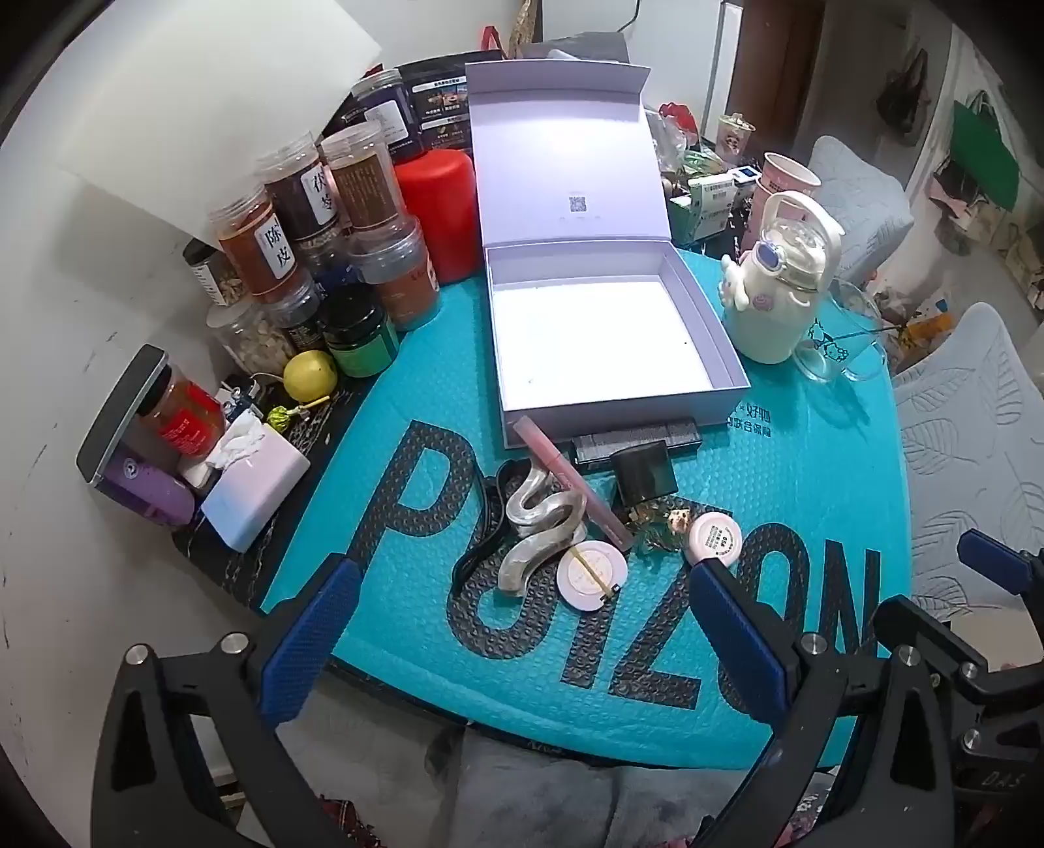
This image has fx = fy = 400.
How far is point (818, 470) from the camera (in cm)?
32.9
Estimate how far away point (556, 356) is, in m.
0.396
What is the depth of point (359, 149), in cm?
26.5
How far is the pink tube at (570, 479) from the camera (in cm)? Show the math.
True span ≈ 13.2 cm
Opposite edges: (518, 420), (630, 547)
Span in pixels = √((630 - 518)² + (547 - 420)²) = 169 px
Distance from the camera = focal length × true span / span in pixels = 400 × 13.2 / 169 = 31.2 cm
